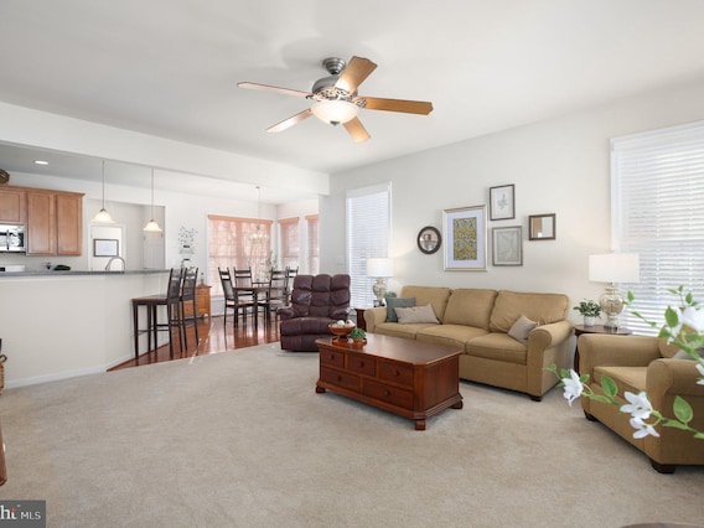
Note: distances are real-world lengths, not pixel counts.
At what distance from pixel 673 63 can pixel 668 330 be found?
350 cm

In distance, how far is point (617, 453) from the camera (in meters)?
2.48

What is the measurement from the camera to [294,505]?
6.57ft

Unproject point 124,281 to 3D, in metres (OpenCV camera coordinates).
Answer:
(-2.89, 0.23, 4.98)

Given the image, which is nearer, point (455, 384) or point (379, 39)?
point (379, 39)

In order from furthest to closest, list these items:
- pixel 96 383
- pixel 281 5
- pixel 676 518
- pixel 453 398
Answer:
1. pixel 96 383
2. pixel 453 398
3. pixel 281 5
4. pixel 676 518

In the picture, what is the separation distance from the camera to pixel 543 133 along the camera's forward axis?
4258 millimetres

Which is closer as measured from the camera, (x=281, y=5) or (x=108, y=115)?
(x=281, y=5)

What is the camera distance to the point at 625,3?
2.36m

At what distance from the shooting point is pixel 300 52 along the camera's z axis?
9.43 feet

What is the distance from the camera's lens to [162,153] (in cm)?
475

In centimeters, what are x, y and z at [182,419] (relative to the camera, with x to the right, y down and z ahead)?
(-133, 122, 307)

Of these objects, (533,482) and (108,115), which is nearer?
(533,482)

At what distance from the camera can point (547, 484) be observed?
2.15 meters

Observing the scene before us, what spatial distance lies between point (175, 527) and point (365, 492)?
0.94m

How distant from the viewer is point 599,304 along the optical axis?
3657mm

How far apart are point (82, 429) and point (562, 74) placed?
4.69 m

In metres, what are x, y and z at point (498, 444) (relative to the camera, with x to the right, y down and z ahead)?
(0.99, 1.22, 2.61)

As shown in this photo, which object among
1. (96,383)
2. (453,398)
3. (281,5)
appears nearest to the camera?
(281,5)

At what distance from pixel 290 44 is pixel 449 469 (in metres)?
3.01

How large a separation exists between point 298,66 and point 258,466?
2.88m

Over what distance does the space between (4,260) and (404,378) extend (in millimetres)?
6972

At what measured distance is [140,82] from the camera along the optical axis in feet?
10.9
